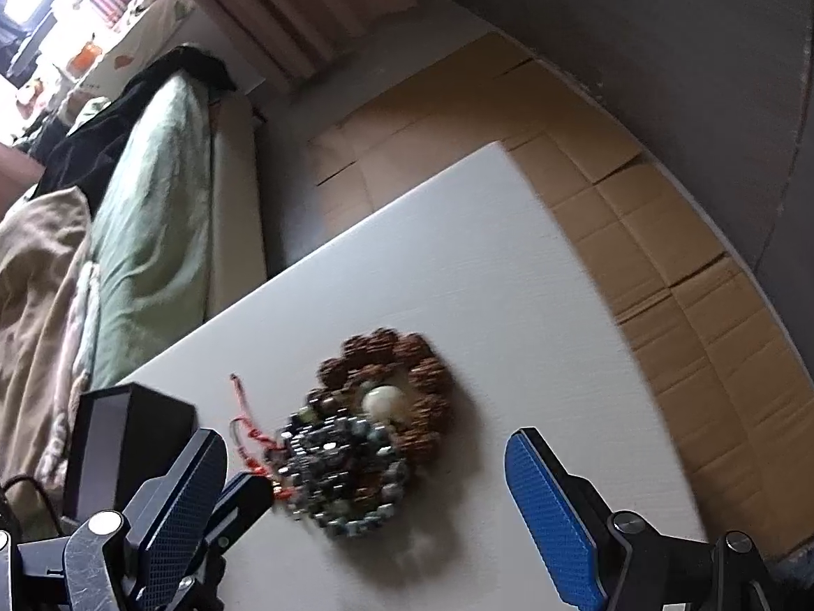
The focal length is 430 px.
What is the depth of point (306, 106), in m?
1.364
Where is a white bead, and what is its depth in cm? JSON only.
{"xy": [385, 404], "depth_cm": 20.6}
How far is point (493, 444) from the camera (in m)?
0.186
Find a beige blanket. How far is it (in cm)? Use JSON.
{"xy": [13, 348], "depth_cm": 49.5}
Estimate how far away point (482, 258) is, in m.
0.227
